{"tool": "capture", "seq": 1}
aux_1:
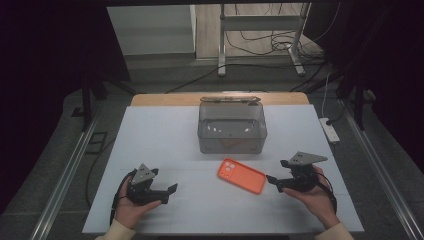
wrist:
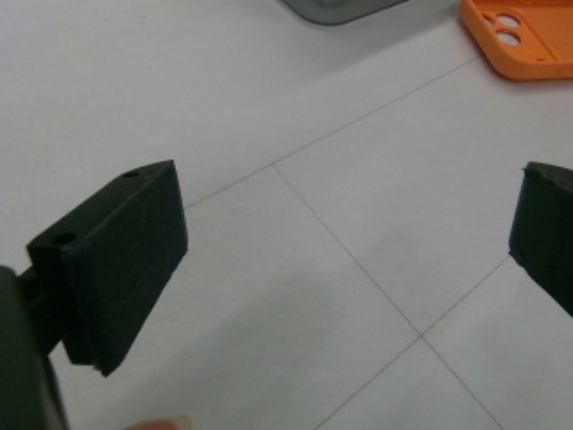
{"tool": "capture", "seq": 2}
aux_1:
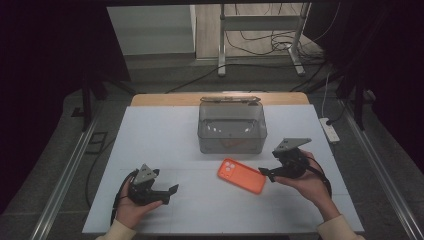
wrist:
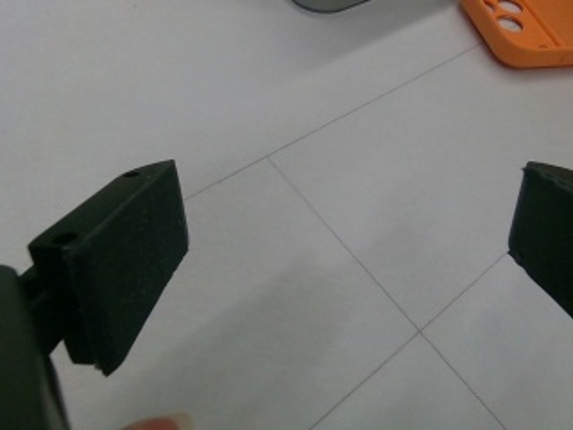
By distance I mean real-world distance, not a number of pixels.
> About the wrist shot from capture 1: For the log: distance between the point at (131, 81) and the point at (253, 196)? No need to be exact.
about 9 centimetres
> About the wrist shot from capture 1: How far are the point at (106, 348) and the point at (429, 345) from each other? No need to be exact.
about 10 centimetres
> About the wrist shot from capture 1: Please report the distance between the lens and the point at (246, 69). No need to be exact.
about 20 centimetres
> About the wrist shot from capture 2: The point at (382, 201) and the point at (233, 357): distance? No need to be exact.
about 8 centimetres
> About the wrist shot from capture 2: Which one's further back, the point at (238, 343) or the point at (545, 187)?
the point at (238, 343)
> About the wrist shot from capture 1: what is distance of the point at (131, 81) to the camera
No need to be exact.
about 20 centimetres
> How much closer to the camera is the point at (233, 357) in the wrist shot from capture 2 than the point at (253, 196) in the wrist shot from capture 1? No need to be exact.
4 centimetres
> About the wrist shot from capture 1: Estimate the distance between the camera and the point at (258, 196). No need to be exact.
about 16 centimetres
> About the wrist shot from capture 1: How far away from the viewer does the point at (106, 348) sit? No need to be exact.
about 7 centimetres
